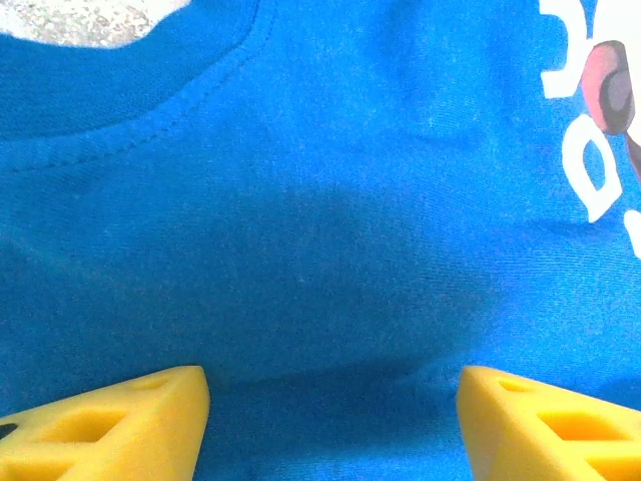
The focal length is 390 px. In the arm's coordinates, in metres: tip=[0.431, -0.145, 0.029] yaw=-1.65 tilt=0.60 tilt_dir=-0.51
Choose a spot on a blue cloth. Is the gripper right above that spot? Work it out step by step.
Blue cloth: at (312, 200)
Going straight down, the gripper lands at: (326, 384)
Gap right in the image ≈ -0.005 m
Gap up in the image ≈ 0.044 m
Image right, in the arm's axes = (cos(yaw), sin(yaw)) = (cos(-1.65), sin(-1.65)) = (-0.079, -0.997)
Image up, in the arm's axes = (-sin(yaw), cos(yaw)) = (0.997, -0.079)
Move = gap right × image right + gap up × image up = -0.005 × (-0.079, -0.997) + 0.044 × (0.997, -0.079) = (0.044, 0.002) m
Goal = tip + move = (0.431, -0.145) + (0.044, 0.002) = (0.475, -0.143) m
Distance to move = √(0.044² + 0.002²) = 0.044 m
Lined up (within 0.02 m)? 0.044 ≥ 0.02, so no
